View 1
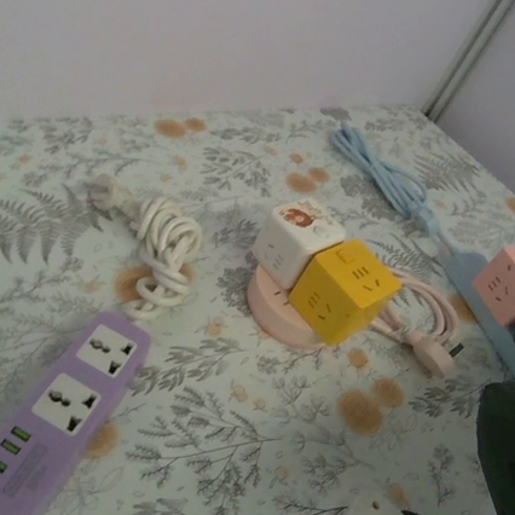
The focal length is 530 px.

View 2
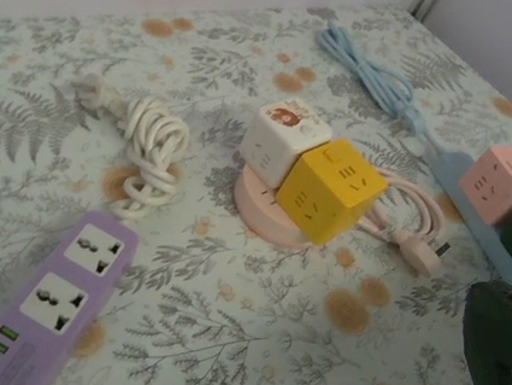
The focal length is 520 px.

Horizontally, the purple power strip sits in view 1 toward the left.
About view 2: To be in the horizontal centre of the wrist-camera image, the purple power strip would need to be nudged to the right.
